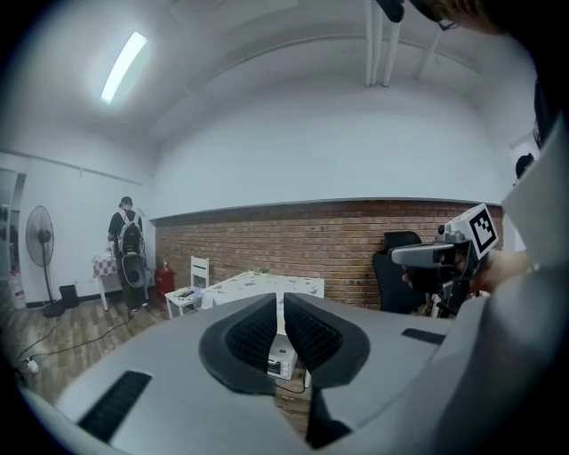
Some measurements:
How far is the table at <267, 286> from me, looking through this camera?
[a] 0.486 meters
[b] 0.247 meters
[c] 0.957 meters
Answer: [c]
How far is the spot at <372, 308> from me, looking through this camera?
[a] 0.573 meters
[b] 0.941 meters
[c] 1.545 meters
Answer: [b]
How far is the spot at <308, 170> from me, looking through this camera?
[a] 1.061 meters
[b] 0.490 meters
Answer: [a]
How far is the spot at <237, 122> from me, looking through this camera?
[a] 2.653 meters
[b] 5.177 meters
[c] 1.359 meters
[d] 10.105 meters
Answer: [c]
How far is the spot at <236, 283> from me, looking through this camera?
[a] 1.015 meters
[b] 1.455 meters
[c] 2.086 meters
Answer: [a]
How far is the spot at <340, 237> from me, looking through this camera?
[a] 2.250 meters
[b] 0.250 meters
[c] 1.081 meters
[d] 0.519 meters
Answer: [c]
